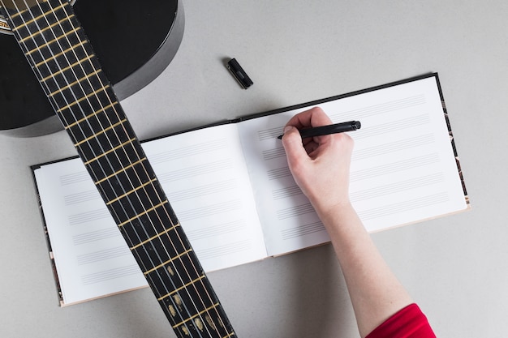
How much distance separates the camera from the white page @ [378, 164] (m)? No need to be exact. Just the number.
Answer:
0.76
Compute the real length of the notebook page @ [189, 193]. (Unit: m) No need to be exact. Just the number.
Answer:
0.28
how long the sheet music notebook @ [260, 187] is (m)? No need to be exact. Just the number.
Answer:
0.56
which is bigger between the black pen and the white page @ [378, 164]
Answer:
white page
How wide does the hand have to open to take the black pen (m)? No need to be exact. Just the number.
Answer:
0.01
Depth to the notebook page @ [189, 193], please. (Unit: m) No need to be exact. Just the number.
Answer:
0.76
